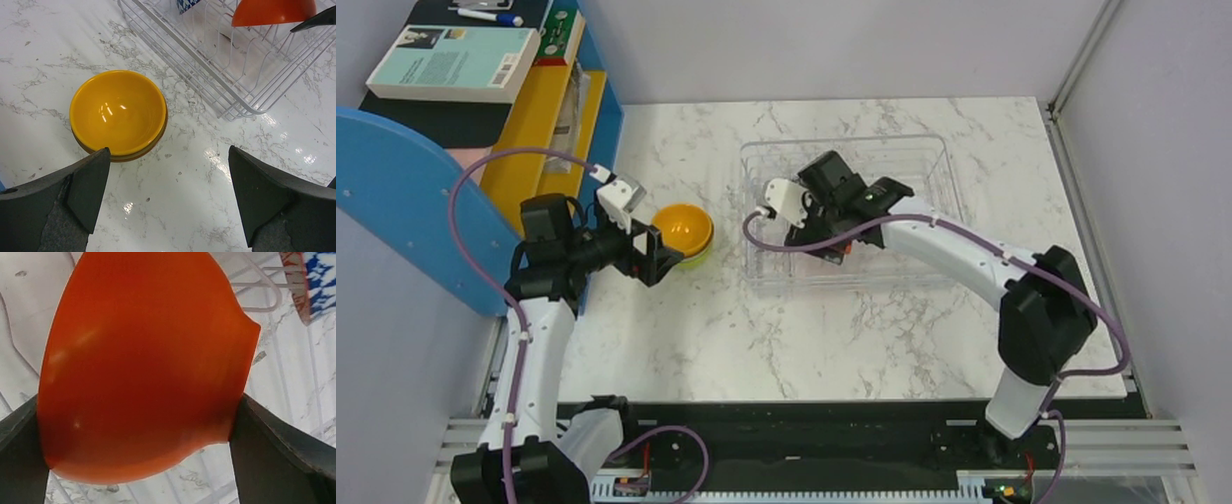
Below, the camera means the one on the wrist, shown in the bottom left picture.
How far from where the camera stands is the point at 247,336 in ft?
0.45

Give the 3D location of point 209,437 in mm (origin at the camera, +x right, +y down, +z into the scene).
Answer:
(14, 20, 137)

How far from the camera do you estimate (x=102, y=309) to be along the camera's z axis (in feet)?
0.36

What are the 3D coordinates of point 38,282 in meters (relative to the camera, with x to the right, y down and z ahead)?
(-0.079, -0.059, 0.229)

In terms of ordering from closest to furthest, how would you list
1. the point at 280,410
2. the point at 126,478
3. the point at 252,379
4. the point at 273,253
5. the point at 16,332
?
the point at 126,478
the point at 16,332
the point at 273,253
the point at 252,379
the point at 280,410

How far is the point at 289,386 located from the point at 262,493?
26.5 centimetres

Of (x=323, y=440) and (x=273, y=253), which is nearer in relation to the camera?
(x=273, y=253)

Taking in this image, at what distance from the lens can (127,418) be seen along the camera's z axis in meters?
0.12

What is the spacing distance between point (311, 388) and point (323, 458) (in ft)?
0.99

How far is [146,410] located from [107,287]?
3.9 cm

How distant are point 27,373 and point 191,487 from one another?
188mm

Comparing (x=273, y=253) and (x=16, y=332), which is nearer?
(x=16, y=332)

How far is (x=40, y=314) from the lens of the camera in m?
0.24

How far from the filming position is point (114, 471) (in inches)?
5.01

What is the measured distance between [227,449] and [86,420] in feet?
0.86

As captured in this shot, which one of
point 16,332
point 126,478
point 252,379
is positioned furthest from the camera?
point 252,379

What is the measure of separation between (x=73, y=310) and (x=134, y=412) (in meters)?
0.04

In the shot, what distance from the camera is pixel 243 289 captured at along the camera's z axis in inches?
11.48

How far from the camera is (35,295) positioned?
0.23 m

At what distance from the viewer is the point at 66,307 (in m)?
0.11

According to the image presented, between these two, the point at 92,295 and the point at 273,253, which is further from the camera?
the point at 273,253

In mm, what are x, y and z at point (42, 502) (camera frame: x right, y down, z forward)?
(-41, 40, 125)

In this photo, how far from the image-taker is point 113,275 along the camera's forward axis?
113mm
